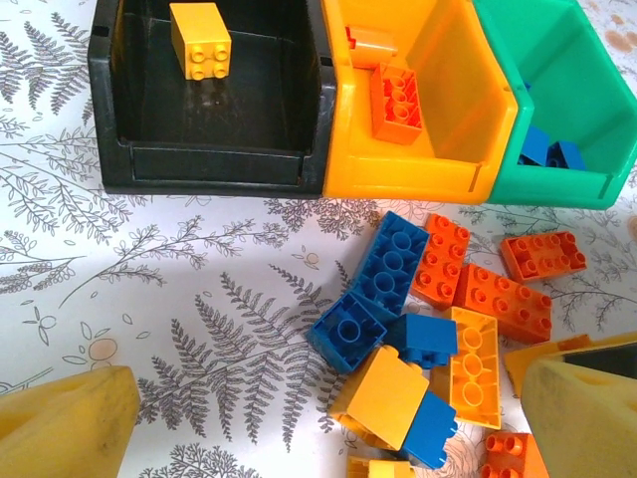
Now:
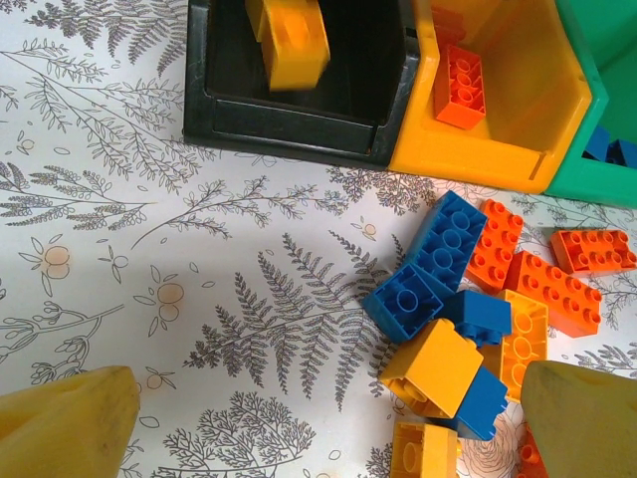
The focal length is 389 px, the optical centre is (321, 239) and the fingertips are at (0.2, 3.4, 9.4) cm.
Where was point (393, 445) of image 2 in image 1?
out of view
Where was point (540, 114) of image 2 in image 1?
[474, 125]
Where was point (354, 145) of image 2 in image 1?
[283, 178]
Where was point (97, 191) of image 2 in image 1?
[20, 251]
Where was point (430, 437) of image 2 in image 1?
[374, 473]
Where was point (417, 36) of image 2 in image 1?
[333, 64]
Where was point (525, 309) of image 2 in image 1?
[473, 324]
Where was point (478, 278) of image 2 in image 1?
[426, 296]
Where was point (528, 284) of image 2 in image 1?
[475, 298]
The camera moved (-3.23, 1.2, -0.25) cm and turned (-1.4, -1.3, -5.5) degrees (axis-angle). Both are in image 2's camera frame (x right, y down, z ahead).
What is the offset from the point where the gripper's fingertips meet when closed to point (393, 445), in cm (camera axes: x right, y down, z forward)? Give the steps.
Match in image 1: out of view, so can't triangulate
Depth by eye ≈ 20.3 cm
Right of the camera = (x − centre x) × depth ÷ focal length = (393 − 321) × 20.3 ÷ 389 = 3.8 cm
Down from the camera = (y − centre y) × depth ÷ focal length = (445 − 239) × 20.3 ÷ 389 = 10.8 cm
Offset = (right, down, depth) − fingertips = (3.8, 10.8, 20.3) − (0.2, 3.4, 9.4) = (3.6, 7.4, 10.9) cm
Would the fingertips close on that exact spot? no
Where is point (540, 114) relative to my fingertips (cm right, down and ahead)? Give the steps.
Match in image 1: (474, 125)
Lens distortion: small
Corrected for the turn = (474, 125) rotated by (1.4, 1.3, 5.5) degrees = (496, 129)
Disparity in x = 496 − 540 = -44 px
Pixels from centre = 496 − 321 = 175 px
Depth = (focal length × move right − pixels from centre × move ahead) ÷ disparity = (389 × (-3.23) − 175 × (-0.25)) ÷ (-44) = (-1256.47 − (-43.75)) ÷ (-44) = -1212.72 ÷ (-44) = 27.6 cm
Right of the camera ≈ 15.7 cm
Down from the camera ≈ -9.1 cm
Offset = (right, down, depth) − fingertips = (15.7, -9.1, 27.6) − (0.2, 3.4, 9.4) = (15.5, -12.5, 18.2) cm
Would the fingertips close on that exact spot? no
